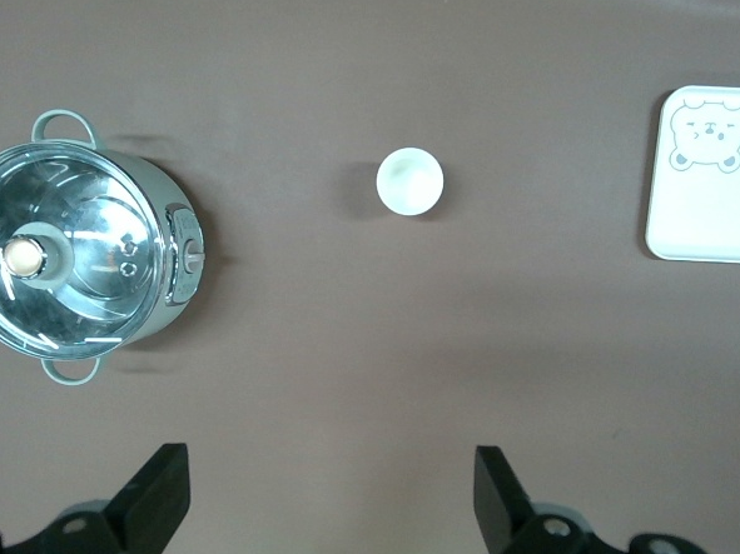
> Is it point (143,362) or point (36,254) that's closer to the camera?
Point (36,254).
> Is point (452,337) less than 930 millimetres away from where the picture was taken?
Yes.
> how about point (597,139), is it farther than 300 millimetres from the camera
Yes.
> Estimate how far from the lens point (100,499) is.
697 millimetres.
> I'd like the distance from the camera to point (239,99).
636 millimetres.
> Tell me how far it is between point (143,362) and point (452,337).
435 millimetres.
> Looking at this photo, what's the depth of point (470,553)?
703 millimetres.
